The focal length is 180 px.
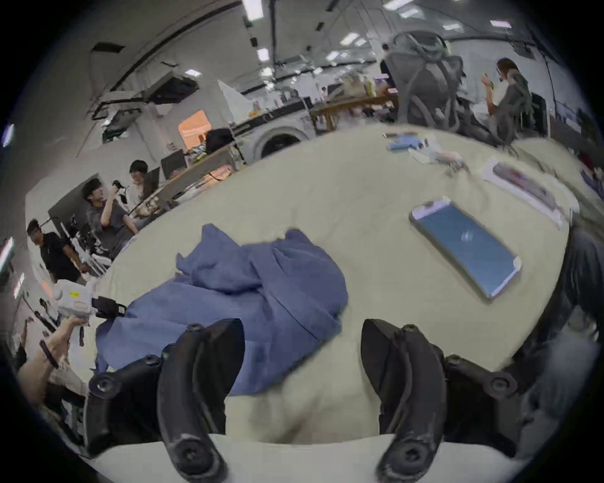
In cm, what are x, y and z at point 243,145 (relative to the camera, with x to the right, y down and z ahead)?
(-44.7, -72.8, 118.4)

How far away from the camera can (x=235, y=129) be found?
109.2 cm

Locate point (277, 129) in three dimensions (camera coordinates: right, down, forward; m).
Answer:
(-0.182, -0.840, 1.163)

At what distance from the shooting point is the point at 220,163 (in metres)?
1.243

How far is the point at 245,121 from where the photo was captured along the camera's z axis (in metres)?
1.073

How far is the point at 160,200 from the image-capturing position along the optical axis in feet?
3.973

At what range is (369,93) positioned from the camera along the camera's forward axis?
3.439ft

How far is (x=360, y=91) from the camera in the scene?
1.052 metres

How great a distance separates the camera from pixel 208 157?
1.083m

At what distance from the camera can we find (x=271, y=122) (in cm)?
111.5

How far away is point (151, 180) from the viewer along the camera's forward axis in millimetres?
1167
